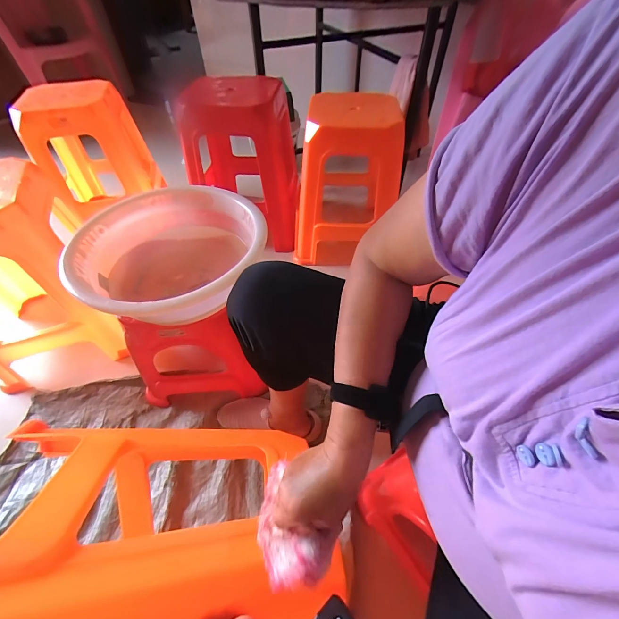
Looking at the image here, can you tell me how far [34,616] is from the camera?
0.918ft

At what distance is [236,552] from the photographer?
348 millimetres

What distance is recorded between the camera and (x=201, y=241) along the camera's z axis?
784 mm

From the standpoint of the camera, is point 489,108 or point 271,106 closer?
point 489,108

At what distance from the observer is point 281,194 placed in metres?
1.24

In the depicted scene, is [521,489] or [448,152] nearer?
[521,489]

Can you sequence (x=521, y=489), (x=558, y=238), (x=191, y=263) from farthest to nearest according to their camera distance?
(x=191, y=263) > (x=521, y=489) > (x=558, y=238)

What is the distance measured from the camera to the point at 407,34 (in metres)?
1.23

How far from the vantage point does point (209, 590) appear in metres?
0.32

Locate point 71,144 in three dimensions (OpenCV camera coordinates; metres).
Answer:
(-0.903, -0.624, 1.197)

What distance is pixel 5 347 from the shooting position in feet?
2.56

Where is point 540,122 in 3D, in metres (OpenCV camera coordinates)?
(0.126, -0.101, 0.172)

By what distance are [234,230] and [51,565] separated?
0.63 meters

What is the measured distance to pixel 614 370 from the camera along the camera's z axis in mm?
159

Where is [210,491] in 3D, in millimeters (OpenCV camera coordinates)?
(-226, 414, 719)

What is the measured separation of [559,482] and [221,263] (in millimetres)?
678

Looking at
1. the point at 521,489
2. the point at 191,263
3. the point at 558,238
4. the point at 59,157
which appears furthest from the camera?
the point at 59,157

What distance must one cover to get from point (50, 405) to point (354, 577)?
843 mm

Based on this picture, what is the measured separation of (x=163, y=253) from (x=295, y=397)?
1.497ft

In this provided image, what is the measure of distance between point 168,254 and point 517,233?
71.9 centimetres

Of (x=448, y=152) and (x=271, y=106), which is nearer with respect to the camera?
(x=448, y=152)

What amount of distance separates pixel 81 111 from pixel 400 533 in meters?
1.37

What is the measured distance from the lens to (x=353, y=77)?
1706 mm
